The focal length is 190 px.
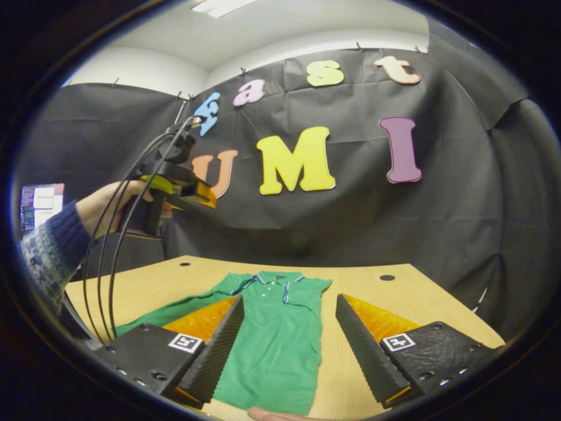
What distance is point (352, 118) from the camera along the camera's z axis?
674 mm

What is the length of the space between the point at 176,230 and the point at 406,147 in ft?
4.354

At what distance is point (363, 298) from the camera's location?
0.419 metres

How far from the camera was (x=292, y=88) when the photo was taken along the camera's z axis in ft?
2.617

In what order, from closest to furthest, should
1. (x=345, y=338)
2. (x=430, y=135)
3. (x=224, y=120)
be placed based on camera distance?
1. (x=345, y=338)
2. (x=430, y=135)
3. (x=224, y=120)

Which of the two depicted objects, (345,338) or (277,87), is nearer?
(345,338)

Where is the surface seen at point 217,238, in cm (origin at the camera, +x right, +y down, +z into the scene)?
(-33.5, 16.5, 94.8)

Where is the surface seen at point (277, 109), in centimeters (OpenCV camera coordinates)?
(-2.3, -59.2, 83.3)

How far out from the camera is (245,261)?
901 mm

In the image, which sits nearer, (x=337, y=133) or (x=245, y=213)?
(x=337, y=133)

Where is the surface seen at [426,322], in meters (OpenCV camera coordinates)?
(0.310, 0.270, 0.232)

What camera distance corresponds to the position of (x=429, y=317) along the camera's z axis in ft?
0.799

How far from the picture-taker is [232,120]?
37.89 inches

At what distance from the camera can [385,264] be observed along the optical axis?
66.5cm

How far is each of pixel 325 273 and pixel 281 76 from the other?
1185mm

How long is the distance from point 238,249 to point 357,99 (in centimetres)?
100.5

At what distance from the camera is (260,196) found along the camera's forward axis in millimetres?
859

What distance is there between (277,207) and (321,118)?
0.506 metres

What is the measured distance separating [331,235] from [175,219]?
0.942 m

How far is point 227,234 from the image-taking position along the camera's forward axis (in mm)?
923

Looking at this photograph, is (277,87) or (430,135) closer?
(430,135)

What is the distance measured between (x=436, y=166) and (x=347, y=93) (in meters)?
0.541

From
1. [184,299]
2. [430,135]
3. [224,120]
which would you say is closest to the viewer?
[184,299]
